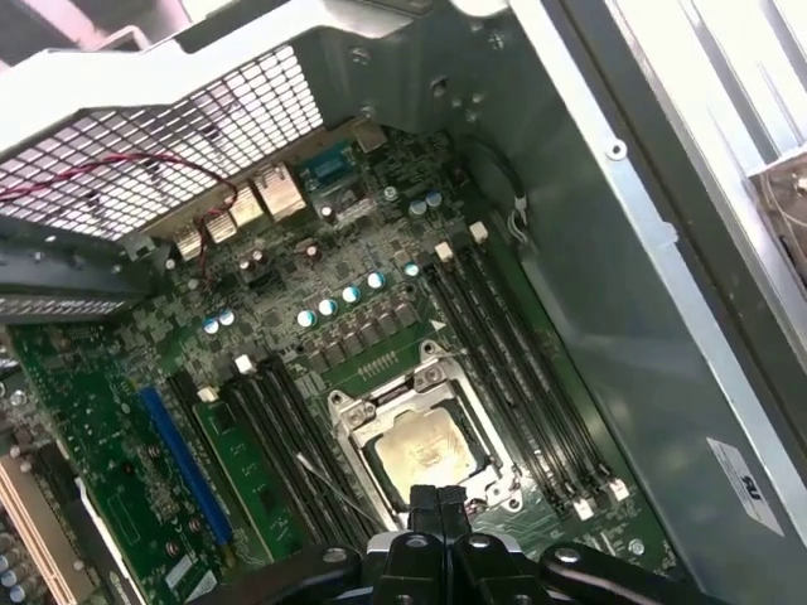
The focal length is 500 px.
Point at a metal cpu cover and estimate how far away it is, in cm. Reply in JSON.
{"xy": [421, 429], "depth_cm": 25.7}
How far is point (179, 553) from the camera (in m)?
0.223
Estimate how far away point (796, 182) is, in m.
0.277
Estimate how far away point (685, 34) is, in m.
0.286
